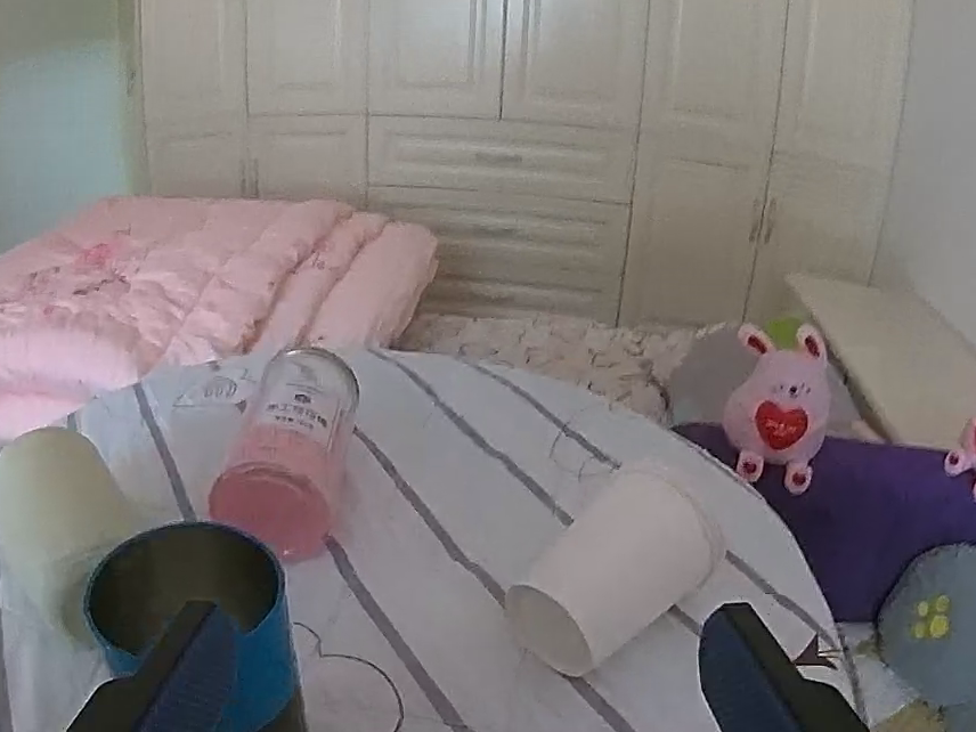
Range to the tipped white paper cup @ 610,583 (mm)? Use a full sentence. In this image, the depth of the tipped white paper cup @ 610,583 is roughly 291 mm.
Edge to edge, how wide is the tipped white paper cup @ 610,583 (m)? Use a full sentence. The tipped white paper cup @ 610,583 is approximately 0.059 m in width.
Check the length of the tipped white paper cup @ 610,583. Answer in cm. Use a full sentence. In the real world, the longest dimension of the tipped white paper cup @ 610,583 is about 10.2 cm.
